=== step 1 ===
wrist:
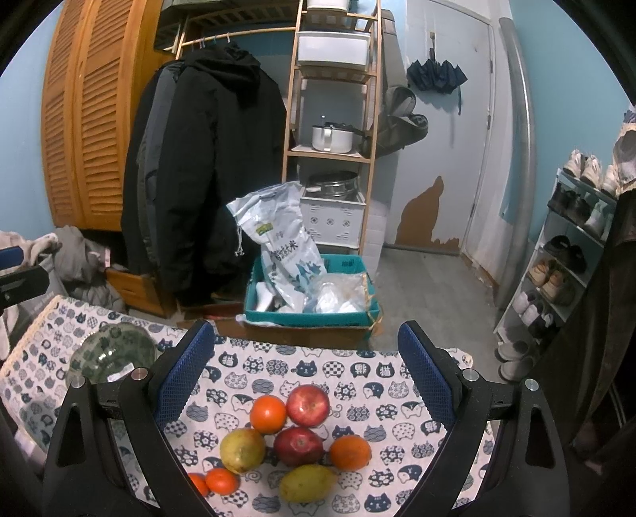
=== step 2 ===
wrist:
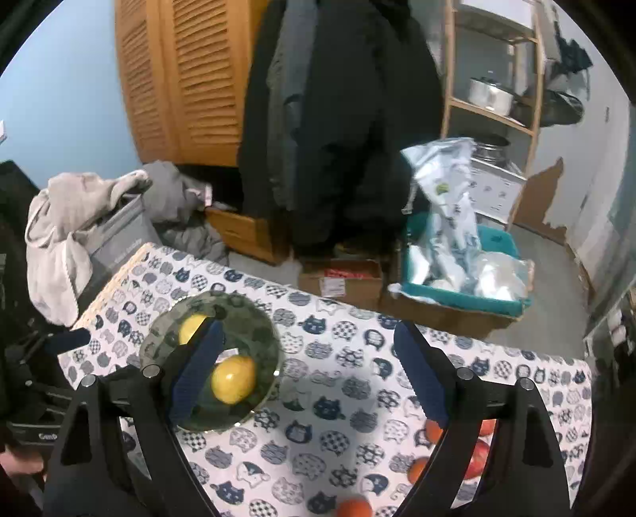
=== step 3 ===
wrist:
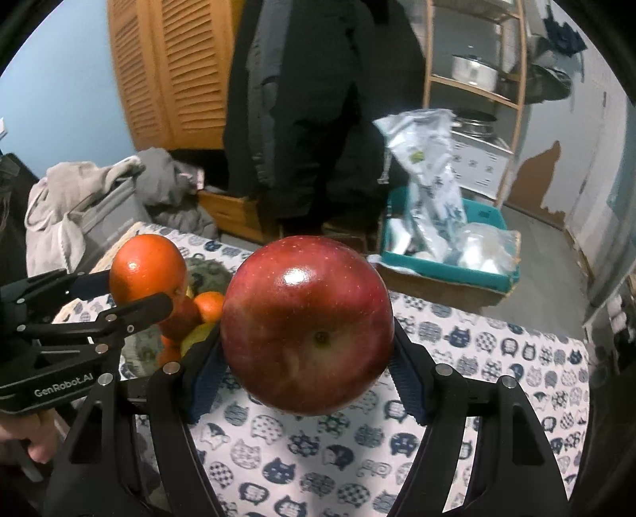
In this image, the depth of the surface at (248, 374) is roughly 7.6 centimeters.
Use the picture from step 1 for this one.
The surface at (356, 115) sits 92.2 centimeters from the camera.
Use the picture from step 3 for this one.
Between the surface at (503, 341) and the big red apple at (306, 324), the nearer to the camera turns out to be the big red apple at (306, 324).
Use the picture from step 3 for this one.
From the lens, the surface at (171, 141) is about 80.6 centimeters away.
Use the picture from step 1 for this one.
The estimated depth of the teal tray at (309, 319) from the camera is 60.1 centimeters.
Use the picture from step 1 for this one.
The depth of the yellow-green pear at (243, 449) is 24.5 centimeters.
